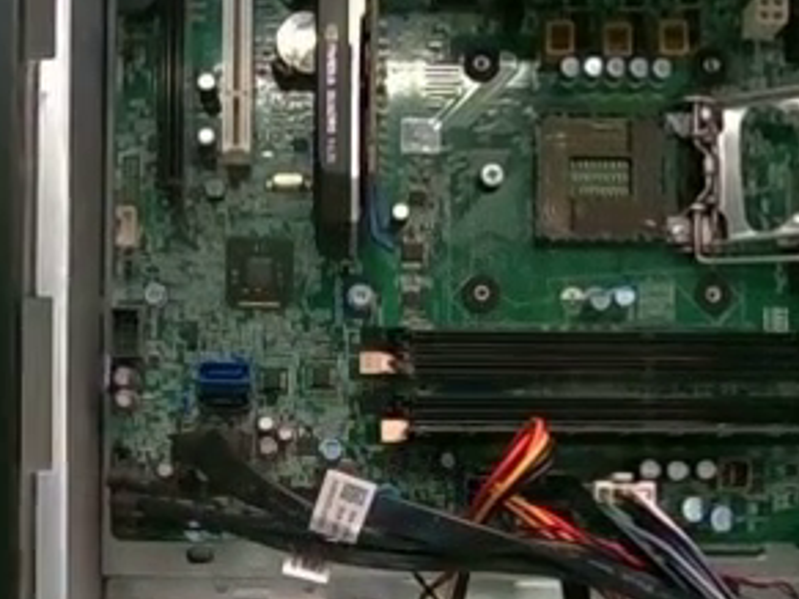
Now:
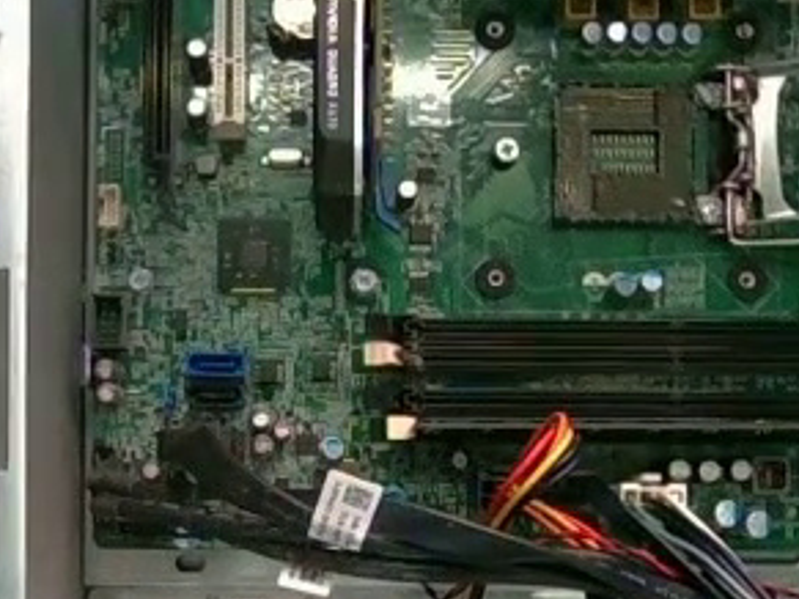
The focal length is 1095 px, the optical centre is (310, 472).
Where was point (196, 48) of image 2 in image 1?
[206, 81]
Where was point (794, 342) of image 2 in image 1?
[756, 351]
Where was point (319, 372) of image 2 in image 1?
[319, 379]
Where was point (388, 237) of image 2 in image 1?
[382, 255]
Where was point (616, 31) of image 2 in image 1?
[592, 65]
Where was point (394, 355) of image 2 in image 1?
[387, 364]
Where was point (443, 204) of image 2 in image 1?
[433, 225]
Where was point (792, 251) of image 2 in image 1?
[754, 268]
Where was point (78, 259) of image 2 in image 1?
[97, 274]
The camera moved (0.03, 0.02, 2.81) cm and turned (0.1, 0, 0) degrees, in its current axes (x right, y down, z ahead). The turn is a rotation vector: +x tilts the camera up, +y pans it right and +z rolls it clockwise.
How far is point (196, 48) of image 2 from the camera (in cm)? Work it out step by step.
In image 1: (206, 81)
Lens distortion: small
With the camera's turn undone = (206, 81) rotated by (-0.1, 0, 0) degrees = (206, 83)
Shift in y = 83 - 48 = 35 px
Pixels from centre = 83 - 472 = -389 px
Depth = (focal length · move down - pixels from centre · move ahead) / shift = (1095 · 0.02 - (-389) · 2.81) / 35 = (21.9 - (-1093.09)) / 35 = 1114.99 / 35 = 31.9 cm
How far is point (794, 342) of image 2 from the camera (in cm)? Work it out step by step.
In image 1: (756, 351)
Lens distortion: small
With the camera's turn undone = (756, 351) rotated by (-0.1, 0, 0) degrees = (756, 353)
Shift in x = 756 - 794 = -38 px
Pixels from centre = 756 - 310 = 446 px
Depth = (focal length · move right - pixels from centre · move ahead) / shift = (1095 · 0.03 - 446 · 2.81) / (-38) = (32.85 - 1253.26) / (-38) = -1220.41 / (-38) = 32.1 cm
